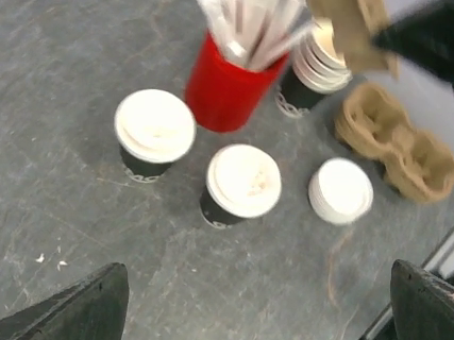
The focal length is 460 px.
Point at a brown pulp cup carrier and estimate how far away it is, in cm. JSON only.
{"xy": [375, 130], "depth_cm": 73.9}
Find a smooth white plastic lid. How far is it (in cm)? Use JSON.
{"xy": [153, 117], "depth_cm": 52.1}
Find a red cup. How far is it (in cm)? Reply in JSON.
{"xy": [225, 88], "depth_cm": 58.0}
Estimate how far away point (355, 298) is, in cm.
67.4
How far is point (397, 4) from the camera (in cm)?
74.4
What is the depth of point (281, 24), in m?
0.565
